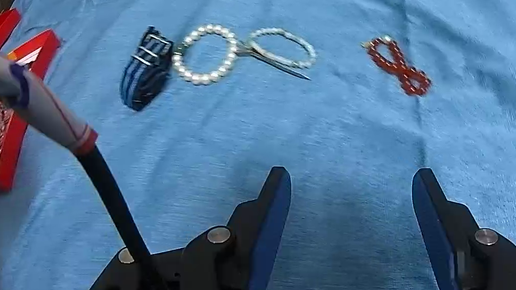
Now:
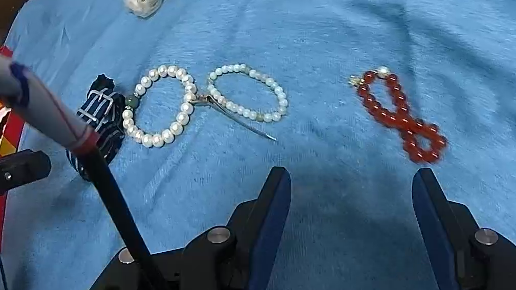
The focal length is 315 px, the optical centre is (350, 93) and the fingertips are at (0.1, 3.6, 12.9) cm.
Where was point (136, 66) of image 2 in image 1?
[179, 25]
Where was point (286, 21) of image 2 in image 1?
[312, 1]
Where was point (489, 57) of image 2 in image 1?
[461, 33]
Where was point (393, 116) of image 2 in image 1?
[394, 66]
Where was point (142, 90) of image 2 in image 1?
[191, 41]
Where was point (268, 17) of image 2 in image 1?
out of view
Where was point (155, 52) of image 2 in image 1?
[200, 15]
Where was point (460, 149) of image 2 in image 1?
[440, 88]
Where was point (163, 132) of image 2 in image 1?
[212, 73]
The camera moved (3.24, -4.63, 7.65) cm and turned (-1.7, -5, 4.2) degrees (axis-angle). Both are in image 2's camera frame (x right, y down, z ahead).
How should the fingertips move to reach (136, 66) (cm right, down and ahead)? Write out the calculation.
Same point in image 1: (179, 25)
Lens distortion: too large to triangulate
Depth ≈ 25.6 cm
Right of the camera ≈ -20.9 cm
Down from the camera ≈ -2.6 cm
Offset = (right, down, depth) - fingertips = (-20.9, -2.6, 25.6) - (0.1, 3.6, 12.9) = (-21.0, -6.2, 12.7) cm
Between the fingers? no
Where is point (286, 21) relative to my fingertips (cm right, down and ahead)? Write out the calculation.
Same point in image 1: (312, 1)
Lens distortion: small
Corrected for the turn = (312, 1) rotated by (1.7, 5, -4.2) degrees = (332, -6)
Shift in x = 332 - 286 = 46 px
Pixels from centre = 332 - 350 = -18 px
Depth = (focal length * move right - pixels from centre * move ahead) / shift = (315 * 3.24 - (-18) * 7.65) / 46 = (1020.6 - (-137.7)) / 46 = 1158.3 / 46 = 25.2 cm
Right of the camera ≈ -5.3 cm
Down from the camera ≈ -5.9 cm
Offset = (right, down, depth) - fingertips = (-5.3, -5.9, 25.2) - (0.1, 3.6, 12.9) = (-5.4, -9.5, 12.3) cm
Between the fingers? no
